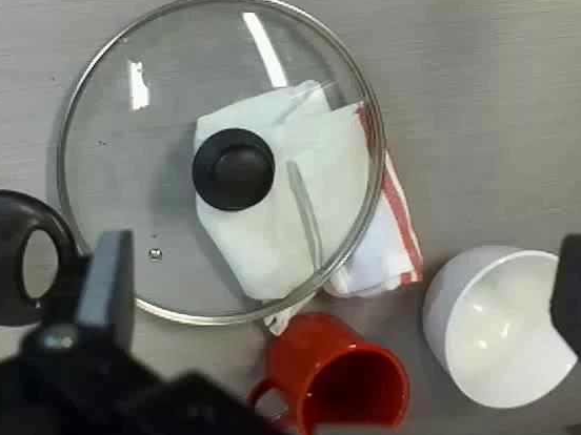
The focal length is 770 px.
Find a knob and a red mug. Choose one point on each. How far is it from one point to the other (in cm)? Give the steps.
Knob: at (235, 169), depth ≈ 53.4 cm
Red mug: at (317, 361), depth ≈ 56.1 cm
Offset in the image plane ≈ 15.3 cm
Depth offset = 56.1 - 53.4 = 2.7 cm
Straight-line distance = √(offset in the image plane² + depth offset²) = √(15.3² + 2.7²) = 15.5 cm
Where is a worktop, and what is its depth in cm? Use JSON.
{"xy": [500, 5], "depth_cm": 61.7}
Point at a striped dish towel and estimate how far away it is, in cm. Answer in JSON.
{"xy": [380, 252], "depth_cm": 60.2}
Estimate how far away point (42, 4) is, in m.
0.528
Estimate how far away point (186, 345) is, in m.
0.612
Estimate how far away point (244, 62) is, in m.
0.574
